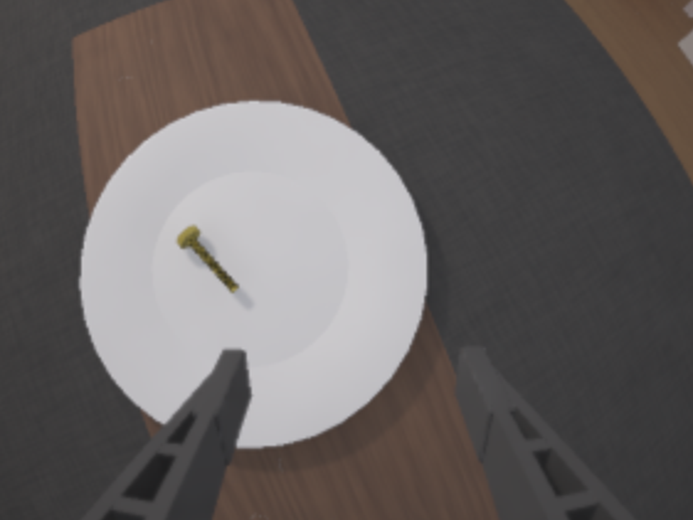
What is the direct line distance between the bolt at (205, 255) and the plate at (287, 260)? No need to be exact.
58 millimetres.
Which of the bolt at (205, 255) and the spot at (270, 33) is at the greater distance from the camera?
The spot at (270, 33).
Length of the straight line joining the spot at (270, 33) and the spot at (48, 336)? No need to be exact.
322 millimetres.
Say the depth of the plate at (287, 260). No need to be exact.
305 millimetres.
Q: distance between the spot at (440, 373) and the spot at (482, 301)? No need to be exact.
63 millimetres.
Work out how far the spot at (48, 336) is from the camera's viewpoint. No need to be exact.
280 millimetres.
